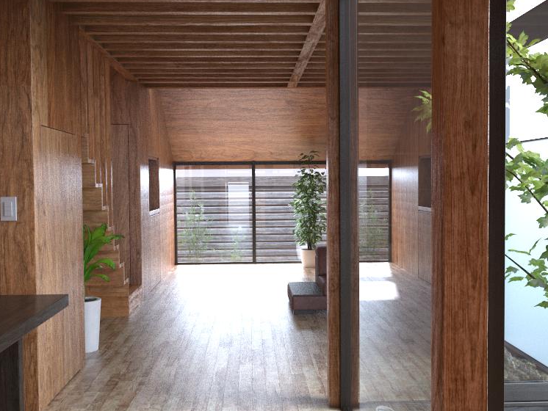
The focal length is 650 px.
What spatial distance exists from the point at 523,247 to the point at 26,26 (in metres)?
2.93

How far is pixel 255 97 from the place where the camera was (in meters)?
8.49

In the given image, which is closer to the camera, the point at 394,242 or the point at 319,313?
the point at 394,242

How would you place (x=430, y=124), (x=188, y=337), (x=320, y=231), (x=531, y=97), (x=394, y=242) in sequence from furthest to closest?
(x=320, y=231) → (x=188, y=337) → (x=531, y=97) → (x=394, y=242) → (x=430, y=124)

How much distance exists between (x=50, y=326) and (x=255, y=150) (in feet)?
20.2

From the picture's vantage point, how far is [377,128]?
8.47ft

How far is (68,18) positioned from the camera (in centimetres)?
414

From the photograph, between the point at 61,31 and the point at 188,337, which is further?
the point at 188,337

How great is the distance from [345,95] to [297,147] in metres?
6.11

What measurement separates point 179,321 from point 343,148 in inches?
116

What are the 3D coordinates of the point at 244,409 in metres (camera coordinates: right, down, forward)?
(-0.16, 1.11, 3.55)

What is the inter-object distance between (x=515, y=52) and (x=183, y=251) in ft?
24.7

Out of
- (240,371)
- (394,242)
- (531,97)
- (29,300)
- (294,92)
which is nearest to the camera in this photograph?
(394,242)

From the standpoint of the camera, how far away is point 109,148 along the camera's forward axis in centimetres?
551

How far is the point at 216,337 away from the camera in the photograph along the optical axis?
205 inches

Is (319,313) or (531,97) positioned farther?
(319,313)

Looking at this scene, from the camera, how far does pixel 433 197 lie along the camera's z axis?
1518 millimetres

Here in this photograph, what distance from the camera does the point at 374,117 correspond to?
2.66 metres

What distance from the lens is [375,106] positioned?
8.65 feet

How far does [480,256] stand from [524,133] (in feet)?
7.80

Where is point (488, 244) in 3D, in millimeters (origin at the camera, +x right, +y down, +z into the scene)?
(475, 87, 1442)

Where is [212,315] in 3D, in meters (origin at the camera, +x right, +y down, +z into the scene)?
(-0.57, 1.02, 6.07)

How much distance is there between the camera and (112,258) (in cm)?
564
